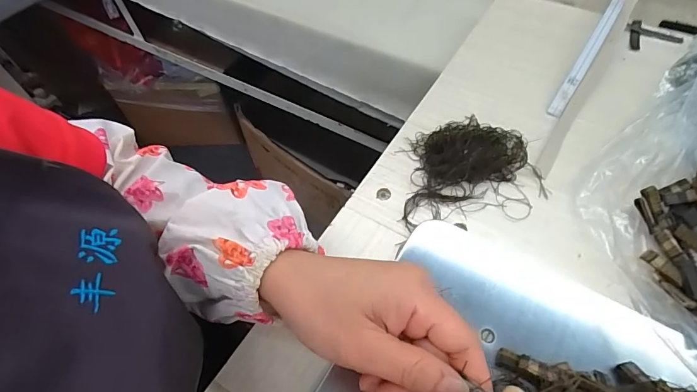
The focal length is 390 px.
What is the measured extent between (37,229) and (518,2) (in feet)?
1.802

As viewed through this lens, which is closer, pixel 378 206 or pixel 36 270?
pixel 36 270

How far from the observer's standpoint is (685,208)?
0.940 ft

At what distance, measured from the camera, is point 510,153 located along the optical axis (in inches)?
13.23

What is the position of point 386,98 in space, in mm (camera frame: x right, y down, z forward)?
(56, -143, 566)

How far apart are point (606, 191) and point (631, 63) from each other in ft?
0.690

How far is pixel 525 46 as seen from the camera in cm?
43.7

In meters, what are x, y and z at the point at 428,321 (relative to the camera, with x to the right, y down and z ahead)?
(0.038, 0.058, 0.180)

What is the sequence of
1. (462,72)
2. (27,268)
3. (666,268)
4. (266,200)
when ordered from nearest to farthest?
(27,268), (266,200), (666,268), (462,72)

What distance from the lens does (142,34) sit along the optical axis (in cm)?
89.9

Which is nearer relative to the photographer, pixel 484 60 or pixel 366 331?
pixel 366 331

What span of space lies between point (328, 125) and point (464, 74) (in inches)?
15.61

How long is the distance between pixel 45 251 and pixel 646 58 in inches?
21.90

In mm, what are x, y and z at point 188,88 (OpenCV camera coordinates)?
(-523, -352, 1263)

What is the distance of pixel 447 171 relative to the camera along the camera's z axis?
0.322 m

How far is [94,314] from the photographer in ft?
0.577

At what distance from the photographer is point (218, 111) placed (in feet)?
4.343

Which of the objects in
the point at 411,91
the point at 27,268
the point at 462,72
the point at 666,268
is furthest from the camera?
the point at 411,91

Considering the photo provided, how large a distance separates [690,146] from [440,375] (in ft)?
0.919

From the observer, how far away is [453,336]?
0.180 meters

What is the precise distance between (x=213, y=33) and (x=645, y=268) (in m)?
0.691

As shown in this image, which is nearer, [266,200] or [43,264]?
[43,264]

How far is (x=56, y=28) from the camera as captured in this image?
1.160m
